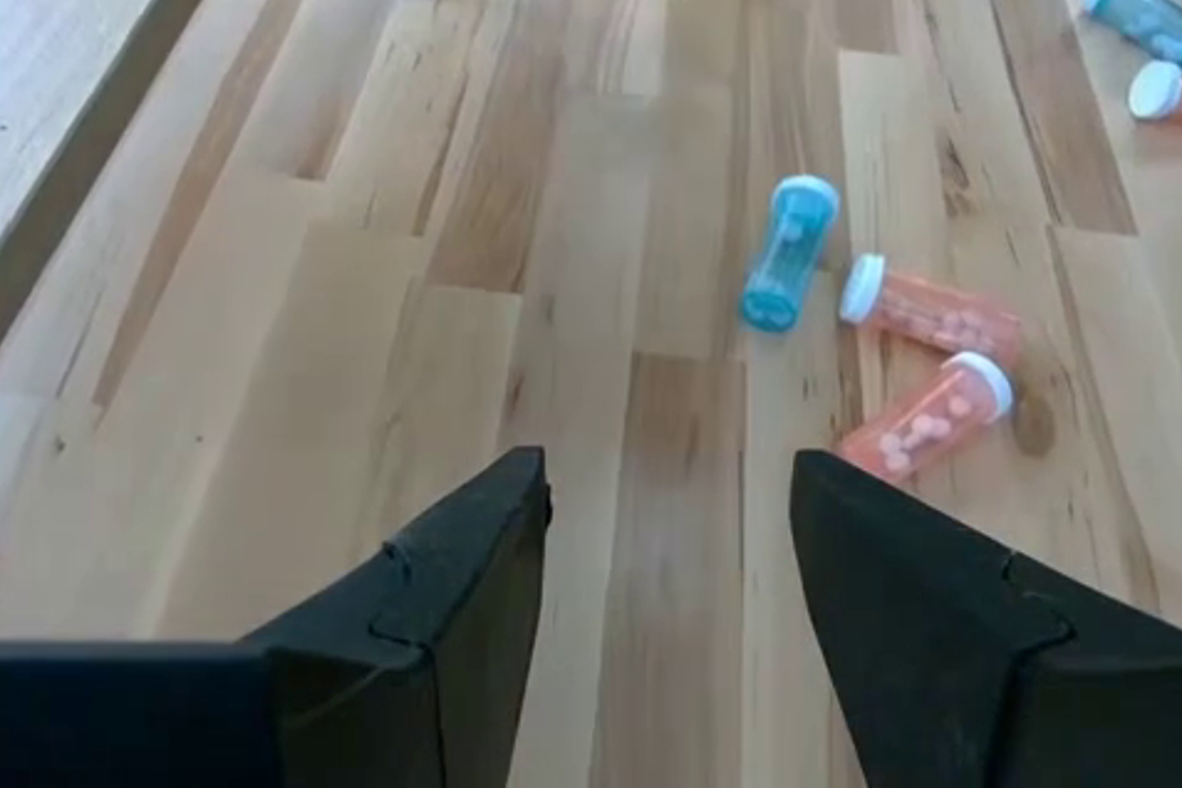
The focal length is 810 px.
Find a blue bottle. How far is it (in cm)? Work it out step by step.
Pixel: (806, 204)
Endpoints: (758, 329), (815, 178)
Apparent size = sqrt((815 - 758)^2 + (329 - 178)^2) = 161 px
Real size ≈ 6.6 cm
Distance = focal length * real size / apparent size = 810 * 6.6 / 161 = 33.2 cm
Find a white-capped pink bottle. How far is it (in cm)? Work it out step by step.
Pixel: (942, 415)
Endpoints: (910, 397), (950, 451)
Apparent size = sqrt((950 - 910)^2 + (451 - 397)^2) = 67 px
Real size ≈ 2.4 cm
Distance = focal length * real size / apparent size = 810 * 2.4 / 67 = 29.0 cm
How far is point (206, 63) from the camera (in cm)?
36.5
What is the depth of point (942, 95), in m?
0.392
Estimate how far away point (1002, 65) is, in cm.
40.7
